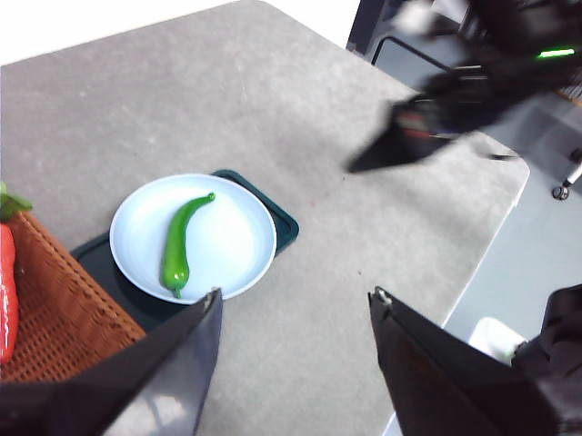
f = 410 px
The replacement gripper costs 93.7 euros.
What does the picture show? A robot gripper's view of a table with a green pepper on a white plate, a dark tray under the plate, and a brown basket with a red item at the left.
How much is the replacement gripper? 93.7 euros
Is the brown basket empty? No, it holds a red item.
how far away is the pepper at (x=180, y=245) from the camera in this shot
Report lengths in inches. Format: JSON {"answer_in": 20.4}
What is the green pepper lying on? The green pepper is lying on a white plate.
